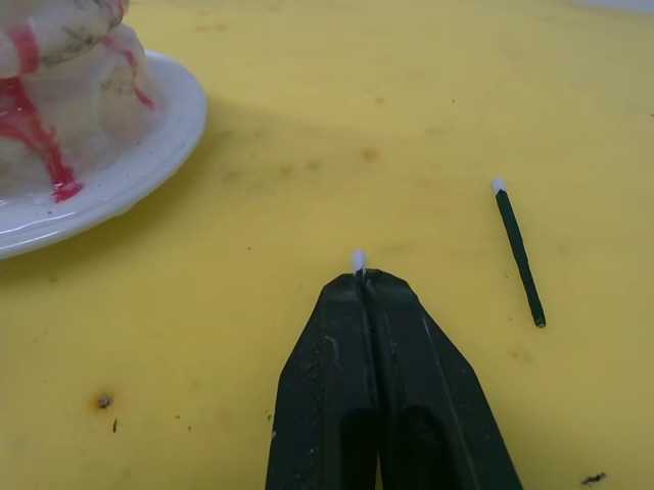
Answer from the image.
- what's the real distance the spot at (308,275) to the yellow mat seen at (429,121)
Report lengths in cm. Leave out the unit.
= 9.3
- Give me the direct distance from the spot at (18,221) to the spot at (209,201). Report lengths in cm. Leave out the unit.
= 5.1
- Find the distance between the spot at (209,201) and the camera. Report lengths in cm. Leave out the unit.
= 12.9
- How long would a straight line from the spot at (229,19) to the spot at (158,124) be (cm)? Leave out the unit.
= 13.1
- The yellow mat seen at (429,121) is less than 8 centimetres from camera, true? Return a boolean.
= False
